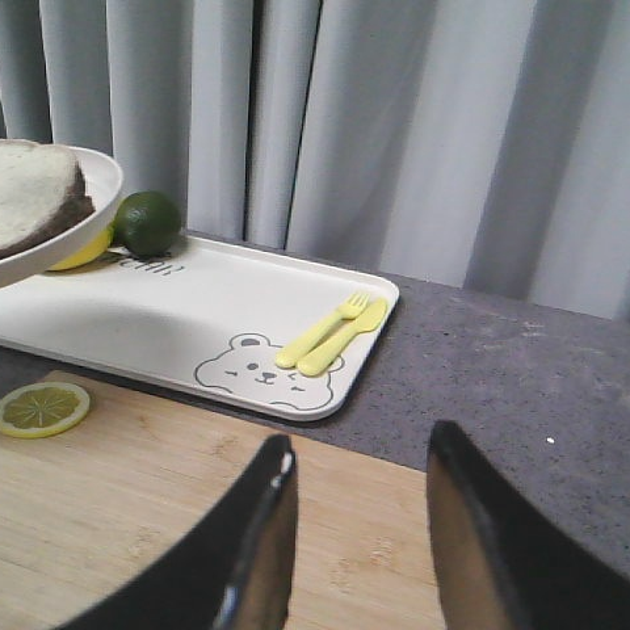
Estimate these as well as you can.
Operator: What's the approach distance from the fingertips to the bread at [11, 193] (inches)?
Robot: about 11.4 inches
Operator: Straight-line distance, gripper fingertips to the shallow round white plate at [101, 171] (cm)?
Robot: about 39.1 centimeters
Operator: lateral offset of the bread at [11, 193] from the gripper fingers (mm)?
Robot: left by 212 millimeters
